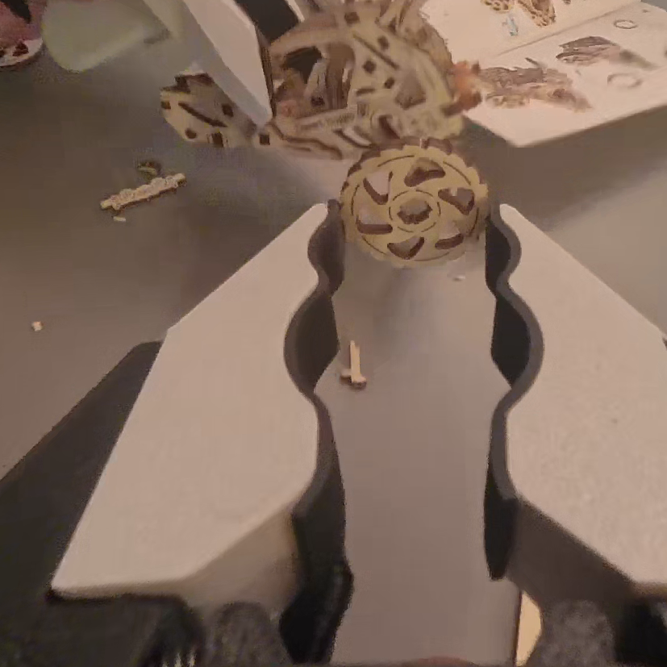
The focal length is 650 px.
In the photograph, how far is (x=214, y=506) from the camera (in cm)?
7.4

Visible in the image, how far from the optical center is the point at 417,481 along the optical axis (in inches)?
8.64

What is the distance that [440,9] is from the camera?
11.46 inches

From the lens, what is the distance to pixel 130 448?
8.1cm

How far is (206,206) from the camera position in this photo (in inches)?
10.31

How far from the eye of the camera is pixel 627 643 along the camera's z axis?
0.07 meters

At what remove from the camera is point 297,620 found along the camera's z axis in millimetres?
202

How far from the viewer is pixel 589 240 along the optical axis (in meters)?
0.26
